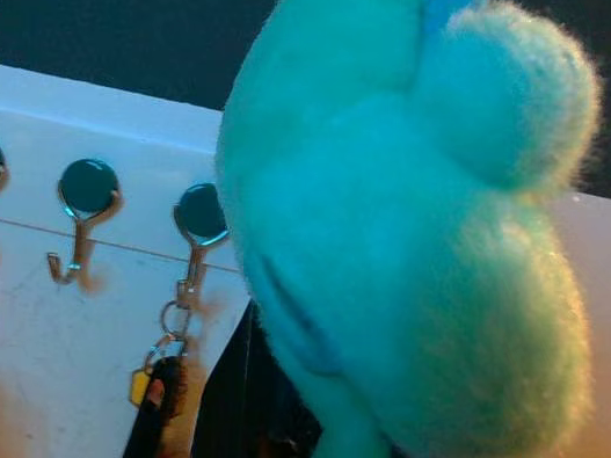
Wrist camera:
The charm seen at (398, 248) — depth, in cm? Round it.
6 cm
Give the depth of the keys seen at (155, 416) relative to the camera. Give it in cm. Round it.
16 cm
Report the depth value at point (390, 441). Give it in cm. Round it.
6 cm
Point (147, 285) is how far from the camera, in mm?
164 mm
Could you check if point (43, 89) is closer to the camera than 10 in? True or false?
True
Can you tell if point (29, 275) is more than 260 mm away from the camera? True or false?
False
